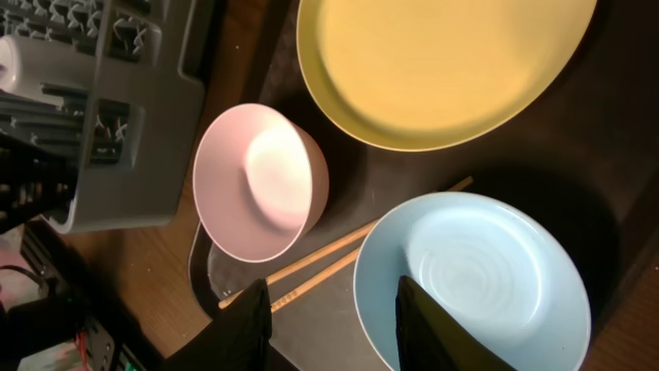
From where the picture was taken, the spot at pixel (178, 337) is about 37.8 centimeters away.
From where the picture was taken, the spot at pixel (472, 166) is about 21.8 centimeters away.
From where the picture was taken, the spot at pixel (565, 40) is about 18.1 centimeters away.
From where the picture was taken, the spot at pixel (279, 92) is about 29.3 centimeters away.
